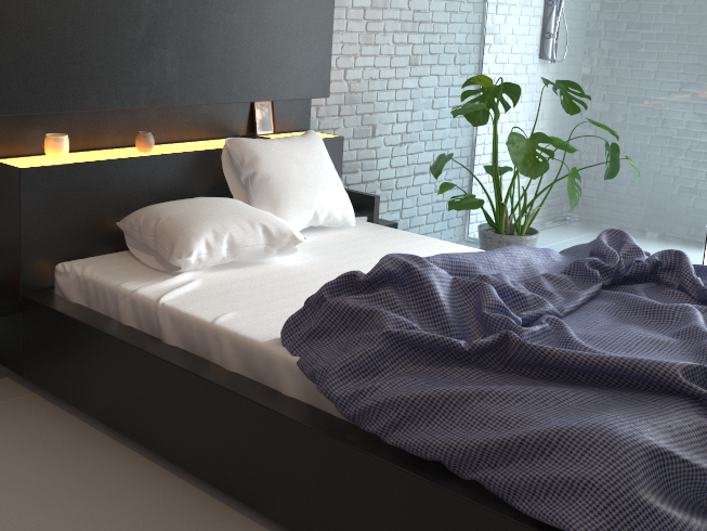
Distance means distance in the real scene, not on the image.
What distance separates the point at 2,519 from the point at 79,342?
67 centimetres

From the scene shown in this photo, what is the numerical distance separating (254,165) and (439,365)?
1556mm

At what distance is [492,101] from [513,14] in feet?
2.39

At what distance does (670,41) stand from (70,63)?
10.1ft

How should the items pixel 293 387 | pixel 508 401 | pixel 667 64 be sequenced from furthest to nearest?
pixel 667 64
pixel 293 387
pixel 508 401

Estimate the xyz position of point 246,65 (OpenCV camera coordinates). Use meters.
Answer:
(-0.45, -0.84, 3.93)

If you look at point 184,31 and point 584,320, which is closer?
point 584,320

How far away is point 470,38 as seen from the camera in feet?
17.9

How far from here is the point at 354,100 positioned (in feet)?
15.8

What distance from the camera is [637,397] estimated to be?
2.24 m

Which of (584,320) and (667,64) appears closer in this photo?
(584,320)

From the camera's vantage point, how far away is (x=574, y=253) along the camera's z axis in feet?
11.1

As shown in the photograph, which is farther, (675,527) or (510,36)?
(510,36)

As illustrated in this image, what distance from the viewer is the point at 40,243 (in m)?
3.24

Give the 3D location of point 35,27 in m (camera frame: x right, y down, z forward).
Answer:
(-1.09, -0.81, 3.15)

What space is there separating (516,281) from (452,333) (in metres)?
0.51

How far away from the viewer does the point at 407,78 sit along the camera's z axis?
16.7 ft

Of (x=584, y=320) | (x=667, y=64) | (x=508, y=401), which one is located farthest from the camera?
(x=667, y=64)

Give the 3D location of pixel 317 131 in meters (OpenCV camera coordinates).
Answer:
(-0.17, -0.65, 4.64)

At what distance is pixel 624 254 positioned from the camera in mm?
3128

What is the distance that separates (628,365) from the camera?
88.7 inches

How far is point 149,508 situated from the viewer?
8.55 feet

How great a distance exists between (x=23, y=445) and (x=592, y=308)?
1.75 m
